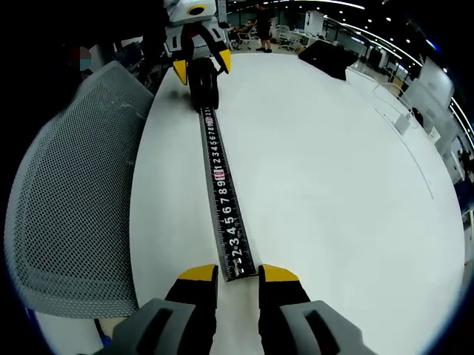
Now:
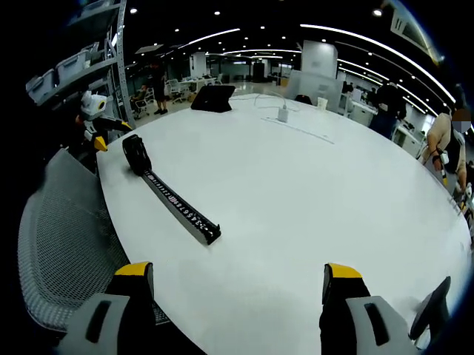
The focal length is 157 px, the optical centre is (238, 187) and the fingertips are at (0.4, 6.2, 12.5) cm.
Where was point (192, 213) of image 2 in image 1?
[231, 208]
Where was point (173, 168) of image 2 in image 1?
[240, 118]
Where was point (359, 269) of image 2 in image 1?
out of view
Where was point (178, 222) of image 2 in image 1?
[208, 204]
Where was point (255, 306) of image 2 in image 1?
out of view
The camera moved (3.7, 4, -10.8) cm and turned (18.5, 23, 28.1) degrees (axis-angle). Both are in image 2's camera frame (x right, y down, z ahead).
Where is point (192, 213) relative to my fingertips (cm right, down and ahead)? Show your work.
In image 1: (231, 208)
Lens distortion: small
With the camera's turn undone = (231, 208) rotated by (-18.5, -23, -28.1) degrees = (189, 286)
Parallax in y = 286 - 213 = 73 px
Pixels from centre = 286 - 187 = 99 px
Depth = (focal length * move down - pixels from centre * move ahead) / parallax = (157 * 4 - 99 * (-10.8)) / 73 = (628 - (-1069.2)) / 73 = 1697.2 / 73 = 23.2 cm
Right of the camera: about -7.1 cm
Down from the camera: about 4.0 cm
From the fingertips = (right, down, depth) - fingertips = (-7.1, 4.0, 23.2) - (0.4, 6.2, 12.5) = (-7.5, -2.2, 10.7) cm
Between the fingers? no
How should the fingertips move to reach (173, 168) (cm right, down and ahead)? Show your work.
In image 1: (240, 118)
Lens distortion: too large to triangulate
Depth: about 32.4 cm
Right of the camera: about -14.3 cm
Down from the camera: about -4.1 cm
From the fingertips = (right, down, depth) - fingertips = (-14.3, -4.1, 32.4) - (0.4, 6.2, 12.5) = (-14.7, -10.3, 19.9) cm
Between the fingers? no
